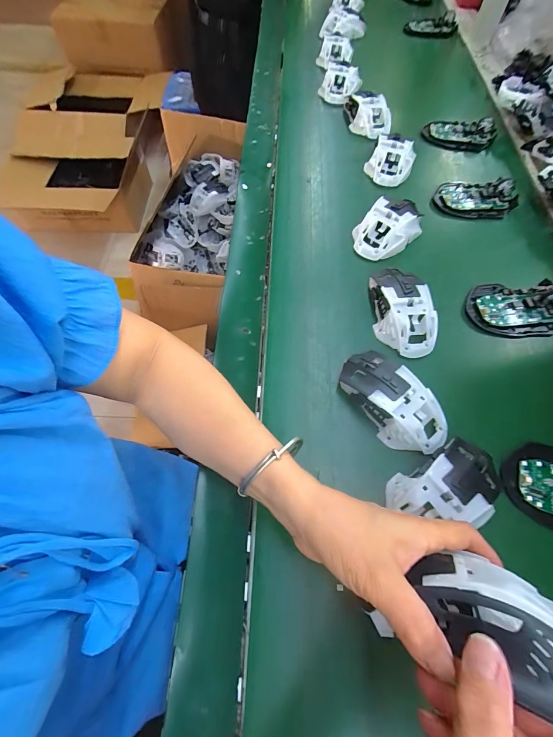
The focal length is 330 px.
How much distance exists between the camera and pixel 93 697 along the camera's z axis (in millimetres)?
290

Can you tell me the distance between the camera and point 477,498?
267mm

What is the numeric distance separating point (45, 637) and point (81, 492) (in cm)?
7.8

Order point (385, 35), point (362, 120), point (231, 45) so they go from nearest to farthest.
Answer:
point (362, 120) < point (385, 35) < point (231, 45)

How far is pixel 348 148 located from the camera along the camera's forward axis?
0.547m

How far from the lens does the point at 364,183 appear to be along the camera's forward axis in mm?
498

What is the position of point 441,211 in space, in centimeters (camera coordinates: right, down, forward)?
(23.5, -22.3, 46.7)

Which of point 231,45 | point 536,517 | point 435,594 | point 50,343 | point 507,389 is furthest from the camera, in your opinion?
point 231,45

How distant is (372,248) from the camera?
42.2cm

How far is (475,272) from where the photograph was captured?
0.508 meters

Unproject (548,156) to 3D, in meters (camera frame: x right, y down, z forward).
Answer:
(0.404, -0.315, 0.488)

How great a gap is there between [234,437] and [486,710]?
0.187 meters

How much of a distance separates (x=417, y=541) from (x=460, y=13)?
107.3 centimetres

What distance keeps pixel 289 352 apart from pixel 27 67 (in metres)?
2.649

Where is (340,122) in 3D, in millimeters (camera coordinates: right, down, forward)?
(114, -435, 582)

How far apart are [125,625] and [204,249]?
34.00 inches

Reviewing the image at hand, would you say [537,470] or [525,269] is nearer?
[537,470]

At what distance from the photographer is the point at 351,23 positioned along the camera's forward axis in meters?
0.658

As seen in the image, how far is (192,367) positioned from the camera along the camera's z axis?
29.4cm

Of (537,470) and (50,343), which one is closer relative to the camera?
(50,343)

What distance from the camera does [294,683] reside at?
0.288 meters

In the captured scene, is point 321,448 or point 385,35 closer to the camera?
point 321,448

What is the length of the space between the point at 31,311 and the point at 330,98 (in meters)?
0.649
